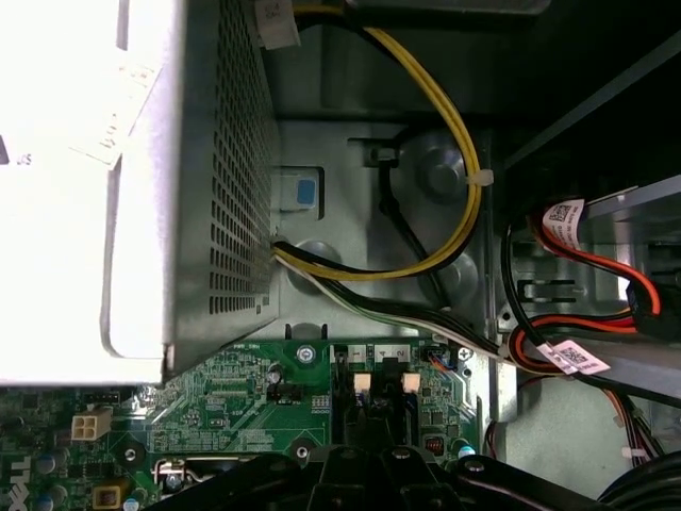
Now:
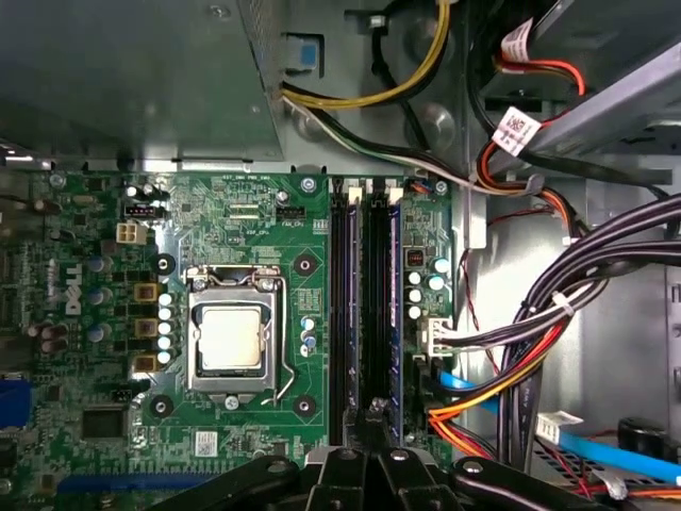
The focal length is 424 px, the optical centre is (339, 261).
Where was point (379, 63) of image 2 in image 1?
[388, 199]
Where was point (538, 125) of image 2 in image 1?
[606, 367]
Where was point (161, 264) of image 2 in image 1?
[128, 455]
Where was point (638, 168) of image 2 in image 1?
out of view
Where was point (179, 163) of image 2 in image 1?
hidden
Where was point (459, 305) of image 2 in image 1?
hidden
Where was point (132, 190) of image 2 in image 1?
hidden
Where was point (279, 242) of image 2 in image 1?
[271, 424]
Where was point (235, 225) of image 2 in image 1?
[219, 404]
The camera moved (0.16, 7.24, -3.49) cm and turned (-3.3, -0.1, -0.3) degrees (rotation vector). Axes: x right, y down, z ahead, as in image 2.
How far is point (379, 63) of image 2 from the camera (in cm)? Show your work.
Same point in image 1: (388, 199)
Lens distortion: small
Corrected for the turn = (388, 199) rotated by (3.3, 0.1, 0.3) degrees = (390, 174)
Disparity in y = 174 − 63 = 111 px
Pixels from centre = 174 − 261 = -87 px
Depth = (focal length × move down − pixels from centre × move ahead) ÷ disparity = (424 × 7.24 − (-87) × (-3.49)) ÷ 111 = (3069.76 − 303.63) ÷ 111 = 2766.13 ÷ 111 = 24.9 cm
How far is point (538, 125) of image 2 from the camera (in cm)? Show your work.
Same point in image 1: (606, 367)
Lens distortion: small
Corrected for the turn = (606, 367) rotated by (3.3, 0.1, 0.3) degrees = (603, 343)
Disparity in y = 343 − 125 = 218 px
Pixels from centre = 343 − 261 = 82 px
Depth = (focal length × move down − pixels from centre × move ahead) ÷ disparity = (424 × 7.24 − 82 × (-3.49)) ÷ 218 = (3069.76 − (-286.18)) ÷ 218 = 3355.94 ÷ 218 = 15.4 cm
